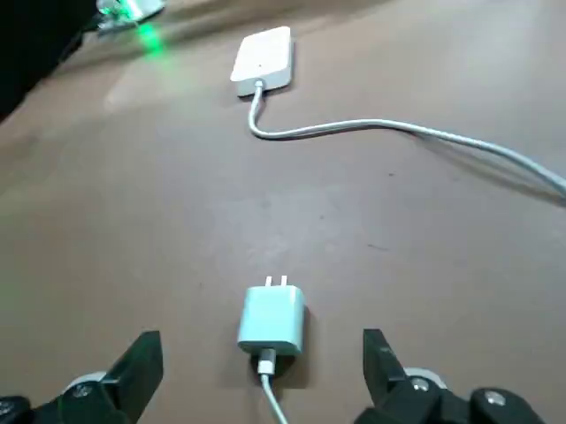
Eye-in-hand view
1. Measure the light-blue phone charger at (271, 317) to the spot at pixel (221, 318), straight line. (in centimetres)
6.0 cm
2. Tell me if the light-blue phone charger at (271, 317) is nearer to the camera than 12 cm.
no
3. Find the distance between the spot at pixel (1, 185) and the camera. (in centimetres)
55.6 cm
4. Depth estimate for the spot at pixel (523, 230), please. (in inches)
10.0 in
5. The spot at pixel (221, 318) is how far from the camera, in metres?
0.277 m
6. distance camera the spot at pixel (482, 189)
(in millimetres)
291 mm
